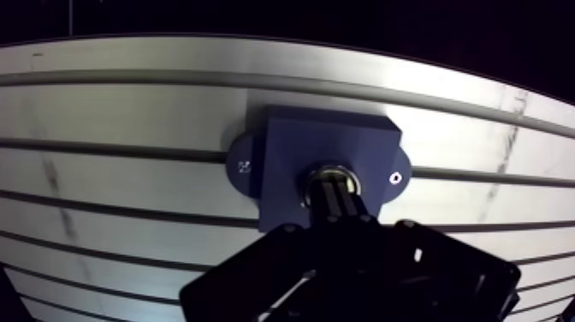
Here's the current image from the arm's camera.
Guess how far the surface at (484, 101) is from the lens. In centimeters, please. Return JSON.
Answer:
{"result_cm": 18.8}
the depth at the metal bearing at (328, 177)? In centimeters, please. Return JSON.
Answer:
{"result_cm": 17.6}
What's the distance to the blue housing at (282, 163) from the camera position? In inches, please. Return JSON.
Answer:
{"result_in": 7.1}
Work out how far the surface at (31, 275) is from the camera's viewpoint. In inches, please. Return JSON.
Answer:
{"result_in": 10.3}
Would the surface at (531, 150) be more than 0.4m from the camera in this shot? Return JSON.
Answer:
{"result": false}
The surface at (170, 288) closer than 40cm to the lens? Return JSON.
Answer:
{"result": true}
